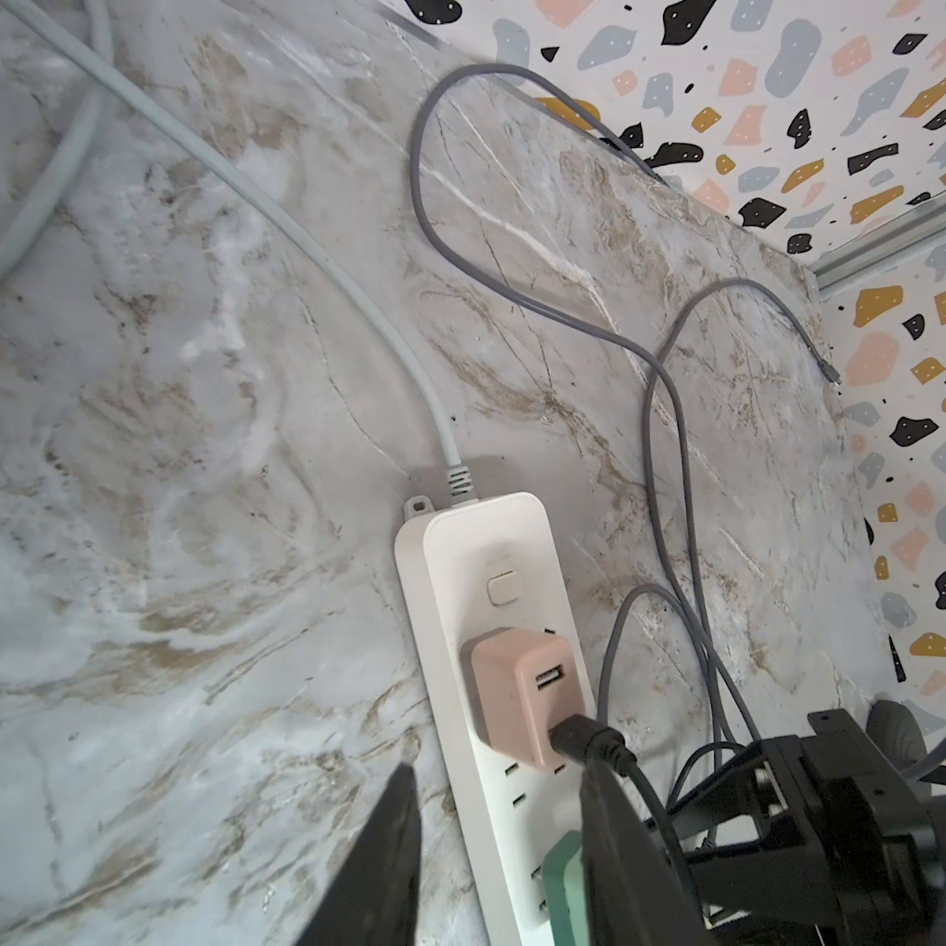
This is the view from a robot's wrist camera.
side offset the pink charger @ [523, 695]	right 0.8 centimeters
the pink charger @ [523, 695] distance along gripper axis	7.7 centimeters
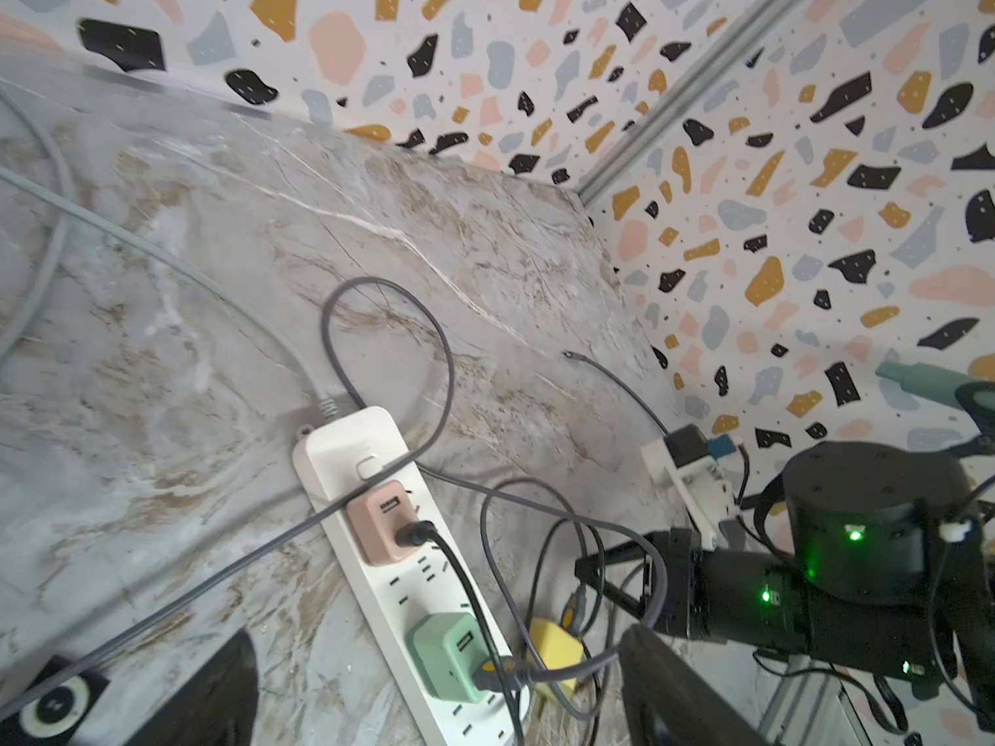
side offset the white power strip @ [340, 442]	left 6.7 centimeters
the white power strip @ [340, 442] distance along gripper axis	19.7 centimeters
